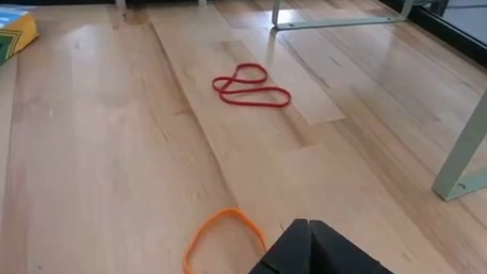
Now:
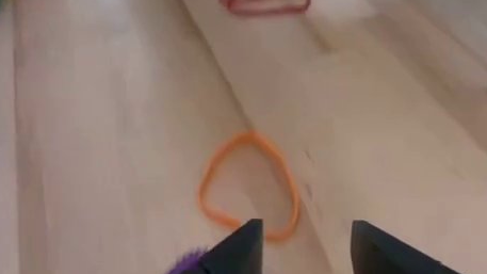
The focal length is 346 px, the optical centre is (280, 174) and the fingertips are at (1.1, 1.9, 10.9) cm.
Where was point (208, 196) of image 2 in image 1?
[193, 264]
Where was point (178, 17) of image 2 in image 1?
[174, 96]
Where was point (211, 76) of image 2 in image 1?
[201, 152]
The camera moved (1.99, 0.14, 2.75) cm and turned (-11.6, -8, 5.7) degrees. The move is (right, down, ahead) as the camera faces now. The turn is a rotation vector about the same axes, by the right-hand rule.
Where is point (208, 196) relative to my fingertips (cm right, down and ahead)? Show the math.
In image 1: (193, 264)
Lens distortion: small
With the camera's turn undone = (193, 264) rotated by (11.6, 8, -5.7) degrees = (250, 196)
Disparity in x = 250 - 208 = 42 px
Pixels from centre = 250 - 280 = -30 px
Depth = (focal length * move right - pixels from centre * move ahead) / disparity = (346 * 1.99 - (-30) * 2.75) / 42 = (688.54 - (-82.5)) / 42 = 771.04 / 42 = 18.4 cm
Right of the camera = (x - centre x) * depth / focal length = (208 - 280) * 18.4 / 346 = -3.8 cm
Down from the camera = (y - centre y) * depth / focal length = (196 - 174) * 18.4 / 346 = 1.2 cm
From the fingertips = (right, down, depth) - fingertips = (-3.8, 1.2, 18.4) - (1.1, 1.9, 10.9) = (-4.9, -0.7, 7.5) cm
Would closing now pinch that exact spot? no
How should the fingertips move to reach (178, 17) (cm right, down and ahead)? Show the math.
In image 1: (174, 96)
Lens distortion: small
With the camera's turn undone = (174, 96) rotated by (11.6, 8, -5.7) degrees = (209, 31)
Disparity in x = 209 - 178 = 31 px
Pixels from centre = 209 - 280 = -71 px
Depth = (focal length * move right - pixels from centre * move ahead) / disparity = (346 * 1.99 - (-71) * 2.75) / 31 = (688.54 - (-195.25)) / 31 = 883.79 / 31 = 28.5 cm
Right of the camera = (x - centre x) * depth / focal length = (178 - 280) * 28.5 / 346 = -8.4 cm
Down from the camera = (y - centre y) * depth / focal length = (17 - 174) * 28.5 / 346 = -12.9 cm
From the fingertips = (right, down, depth) - fingertips = (-8.4, -12.9, 28.5) - (1.1, 1.9, 10.9) = (-9.5, -14.8, 17.6) cm
Would closing now pinch that exact spot? no
